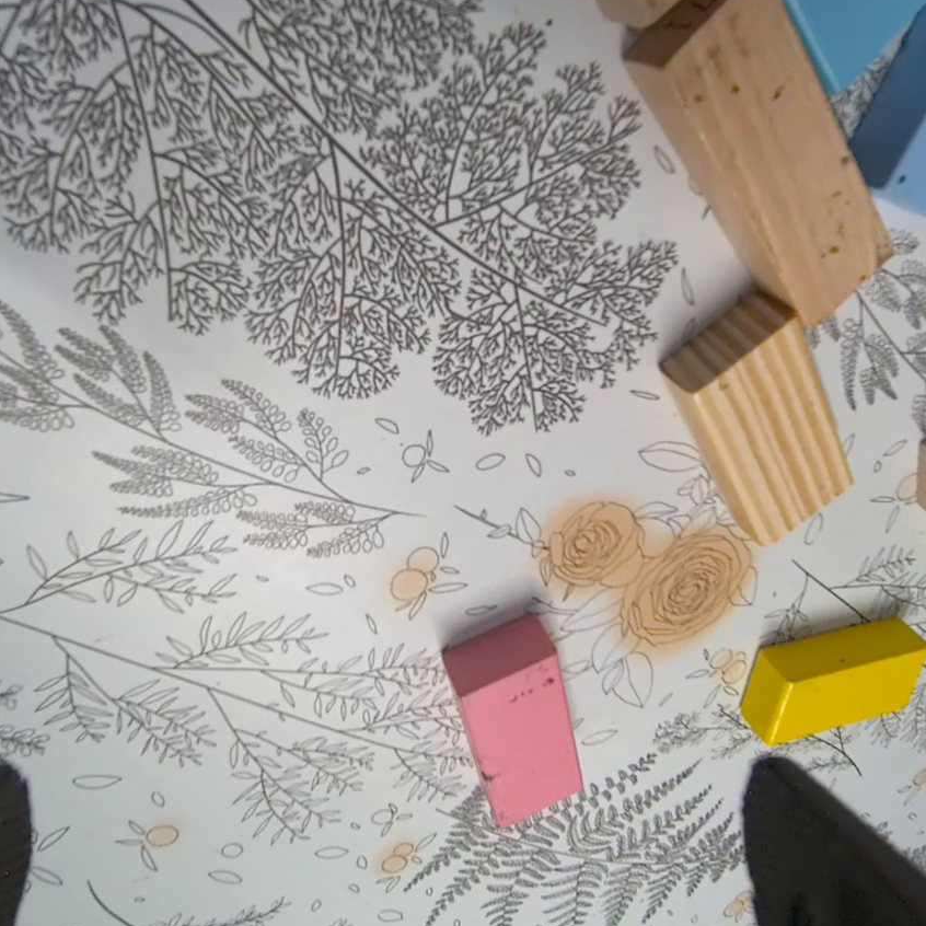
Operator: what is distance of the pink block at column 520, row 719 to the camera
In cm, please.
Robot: About 20.0 centimeters.
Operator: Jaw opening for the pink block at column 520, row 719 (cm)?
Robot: Around 2.9 centimeters, I'd say.
